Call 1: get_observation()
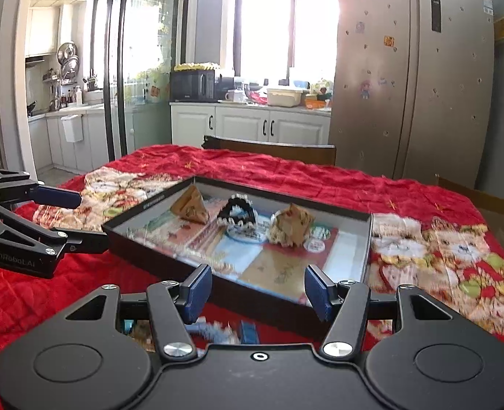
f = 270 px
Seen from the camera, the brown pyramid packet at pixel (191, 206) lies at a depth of forty centimetres.
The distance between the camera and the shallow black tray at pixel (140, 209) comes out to thirty-nine centimetres.
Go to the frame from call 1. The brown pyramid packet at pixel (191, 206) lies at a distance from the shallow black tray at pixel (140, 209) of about eight centimetres.
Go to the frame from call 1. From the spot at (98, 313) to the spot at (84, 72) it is four hundred twenty-two centimetres.
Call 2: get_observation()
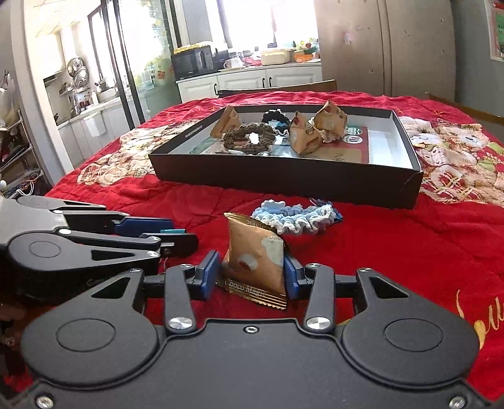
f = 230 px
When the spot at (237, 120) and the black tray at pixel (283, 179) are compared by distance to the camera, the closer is the black tray at pixel (283, 179).
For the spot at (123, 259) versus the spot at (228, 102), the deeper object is the spot at (228, 102).
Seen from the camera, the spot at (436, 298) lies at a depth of eleven centimetres.
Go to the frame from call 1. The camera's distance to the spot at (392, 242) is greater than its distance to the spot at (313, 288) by twenty-six centimetres.
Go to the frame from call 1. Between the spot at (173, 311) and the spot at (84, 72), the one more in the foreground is the spot at (173, 311).
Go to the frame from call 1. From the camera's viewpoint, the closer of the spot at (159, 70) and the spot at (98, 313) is the spot at (98, 313).
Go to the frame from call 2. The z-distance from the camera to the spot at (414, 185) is seventeen centimetres.
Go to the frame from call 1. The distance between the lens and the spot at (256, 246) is thirty-six centimetres.
